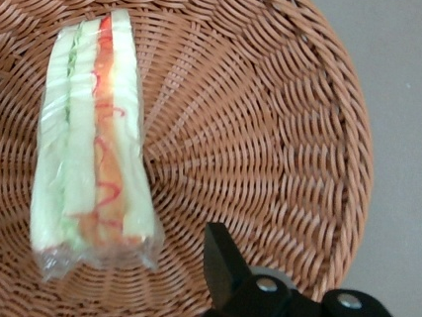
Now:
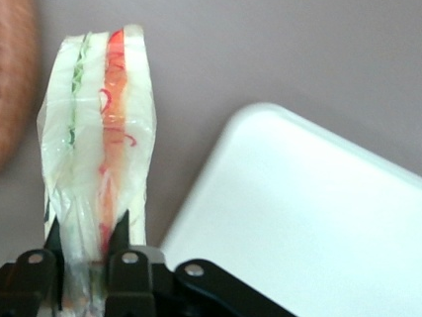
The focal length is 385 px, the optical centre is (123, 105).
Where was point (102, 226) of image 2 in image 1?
moved
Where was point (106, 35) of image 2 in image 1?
moved
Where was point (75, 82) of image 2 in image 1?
moved
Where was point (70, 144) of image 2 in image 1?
moved
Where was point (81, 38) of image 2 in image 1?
moved
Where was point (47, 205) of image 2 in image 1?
moved
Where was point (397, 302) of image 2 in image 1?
out of view
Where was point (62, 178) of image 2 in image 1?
moved
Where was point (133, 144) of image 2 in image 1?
moved
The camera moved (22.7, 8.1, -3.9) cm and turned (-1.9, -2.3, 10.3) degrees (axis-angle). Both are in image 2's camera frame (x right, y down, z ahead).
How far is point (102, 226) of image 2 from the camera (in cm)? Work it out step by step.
In image 1: it moved, so can't triangulate
Estimated depth ~ 14.1 cm
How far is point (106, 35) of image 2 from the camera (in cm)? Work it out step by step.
In image 1: it moved, so can't triangulate
Estimated depth ~ 21.3 cm
